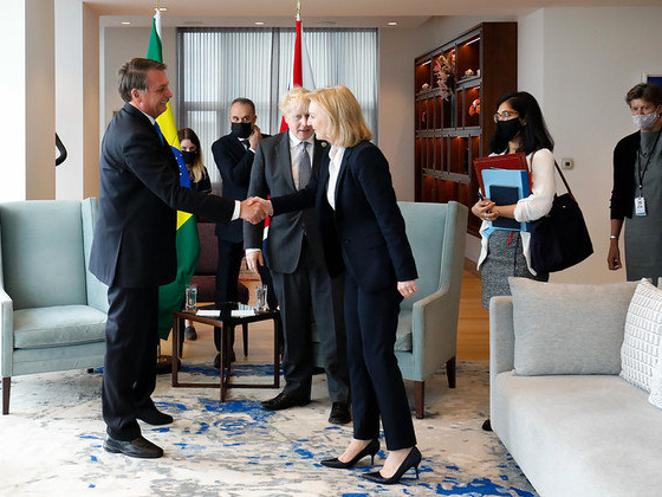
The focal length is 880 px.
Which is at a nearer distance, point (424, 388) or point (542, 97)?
point (424, 388)

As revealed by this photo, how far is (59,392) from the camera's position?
4.72 metres

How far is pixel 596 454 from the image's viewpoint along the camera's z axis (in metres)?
2.59

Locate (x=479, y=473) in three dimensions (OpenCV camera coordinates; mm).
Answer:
(588, 893, 3490)

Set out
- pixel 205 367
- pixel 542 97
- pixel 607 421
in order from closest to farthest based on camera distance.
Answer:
pixel 607 421
pixel 205 367
pixel 542 97

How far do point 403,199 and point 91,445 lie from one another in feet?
31.6

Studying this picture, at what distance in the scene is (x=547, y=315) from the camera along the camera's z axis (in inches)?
136

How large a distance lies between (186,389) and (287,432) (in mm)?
956

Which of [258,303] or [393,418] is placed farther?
[258,303]

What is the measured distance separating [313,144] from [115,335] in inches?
53.3

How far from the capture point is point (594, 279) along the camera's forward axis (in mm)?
7737

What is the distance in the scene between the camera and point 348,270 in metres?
3.32

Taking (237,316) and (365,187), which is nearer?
(365,187)

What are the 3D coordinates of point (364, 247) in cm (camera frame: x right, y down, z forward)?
(12, 0, 326)

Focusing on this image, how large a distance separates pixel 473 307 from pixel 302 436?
12.5ft

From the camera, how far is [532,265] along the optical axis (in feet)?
12.5

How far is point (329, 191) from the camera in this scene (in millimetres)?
3375

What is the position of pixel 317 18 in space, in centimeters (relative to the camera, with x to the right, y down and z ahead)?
(-18, -299, 1146)

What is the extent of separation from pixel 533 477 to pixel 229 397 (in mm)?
2030

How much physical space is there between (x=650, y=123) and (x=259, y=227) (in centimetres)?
218

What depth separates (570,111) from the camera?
301 inches

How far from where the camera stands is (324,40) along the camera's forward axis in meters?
12.7

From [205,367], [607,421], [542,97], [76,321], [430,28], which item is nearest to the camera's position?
[607,421]
